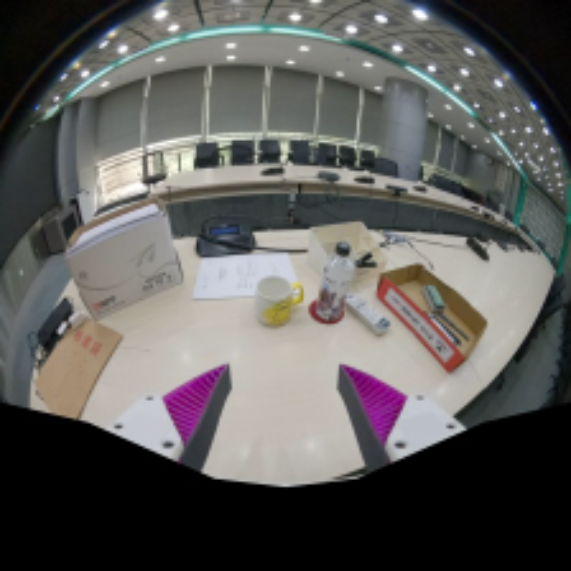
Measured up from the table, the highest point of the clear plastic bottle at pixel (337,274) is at 0.188 m.
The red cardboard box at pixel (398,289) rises 0.070 m from the table.
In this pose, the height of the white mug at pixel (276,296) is 0.087 m.
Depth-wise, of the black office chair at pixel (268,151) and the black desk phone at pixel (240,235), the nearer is the black desk phone.
